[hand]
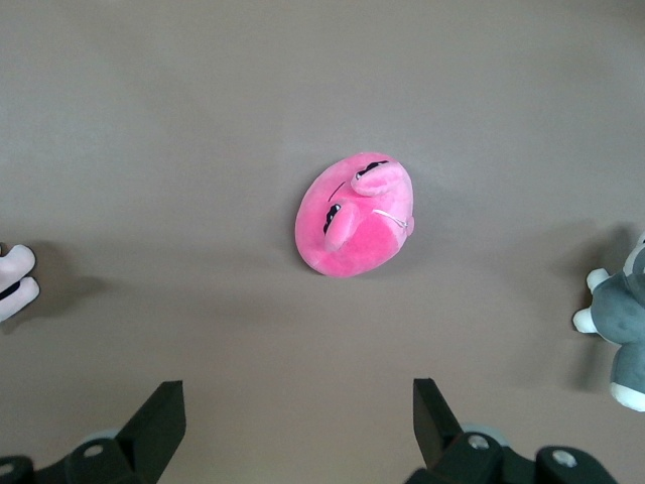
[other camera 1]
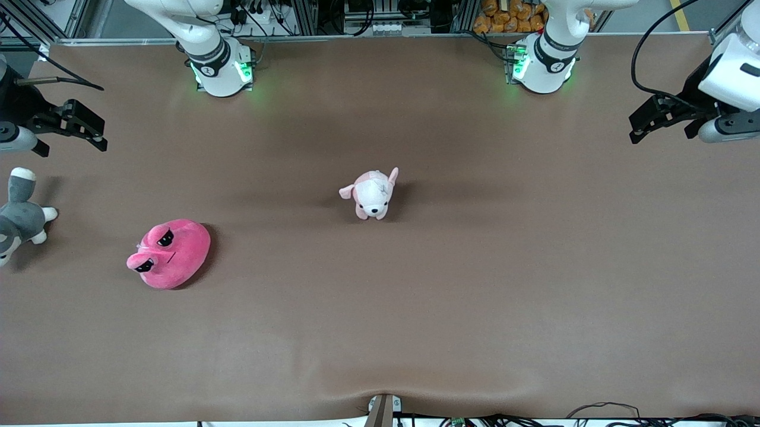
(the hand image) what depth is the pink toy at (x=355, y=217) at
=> 0.460 metres from the camera.
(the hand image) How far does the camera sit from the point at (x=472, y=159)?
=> About 0.621 metres.
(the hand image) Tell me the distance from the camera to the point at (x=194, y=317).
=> It's 0.630 metres away.
